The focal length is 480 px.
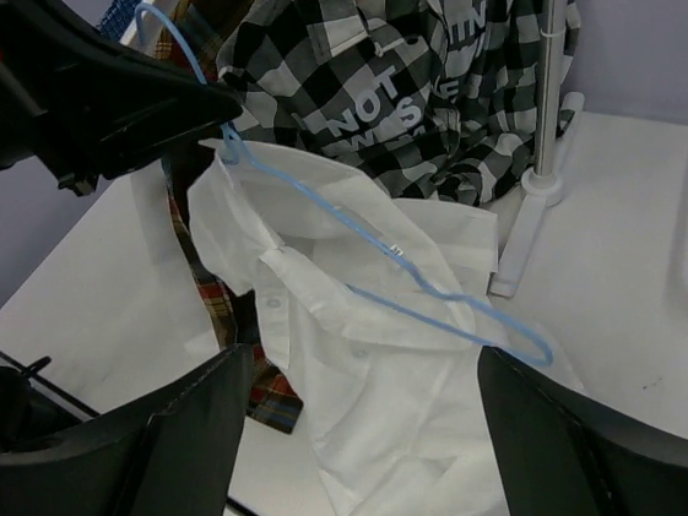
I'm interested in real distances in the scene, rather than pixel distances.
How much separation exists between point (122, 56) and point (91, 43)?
0.049 feet

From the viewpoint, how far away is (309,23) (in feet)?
1.407

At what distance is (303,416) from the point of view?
56.7cm

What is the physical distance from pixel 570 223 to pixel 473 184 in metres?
0.132

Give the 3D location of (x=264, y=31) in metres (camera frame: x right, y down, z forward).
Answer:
(-0.069, -0.198, 0.417)

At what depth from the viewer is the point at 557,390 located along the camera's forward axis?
85 mm

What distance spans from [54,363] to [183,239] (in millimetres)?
340

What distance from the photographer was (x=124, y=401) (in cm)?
8.0

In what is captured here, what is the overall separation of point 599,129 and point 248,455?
2.062ft

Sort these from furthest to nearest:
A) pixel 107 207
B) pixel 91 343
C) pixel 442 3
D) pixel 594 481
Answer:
pixel 107 207 → pixel 91 343 → pixel 442 3 → pixel 594 481

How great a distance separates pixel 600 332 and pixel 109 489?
1.840ft

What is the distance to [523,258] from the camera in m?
0.590

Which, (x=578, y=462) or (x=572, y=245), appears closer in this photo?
(x=578, y=462)

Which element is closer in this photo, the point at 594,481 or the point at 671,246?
the point at 594,481

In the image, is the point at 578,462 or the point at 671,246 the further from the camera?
the point at 671,246

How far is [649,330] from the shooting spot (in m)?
0.517

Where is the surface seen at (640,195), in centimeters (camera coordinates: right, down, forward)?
(37.8, -8.0, 59.3)

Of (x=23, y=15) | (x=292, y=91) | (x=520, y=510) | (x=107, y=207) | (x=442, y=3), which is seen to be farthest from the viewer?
(x=107, y=207)

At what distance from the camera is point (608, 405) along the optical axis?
0.237 ft

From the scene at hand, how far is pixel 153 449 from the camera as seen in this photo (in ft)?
0.287

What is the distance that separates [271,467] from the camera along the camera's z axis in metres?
0.552

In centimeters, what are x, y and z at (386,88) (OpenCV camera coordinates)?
(4.5, -17.9, 50.4)

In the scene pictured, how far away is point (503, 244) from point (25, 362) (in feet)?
2.275
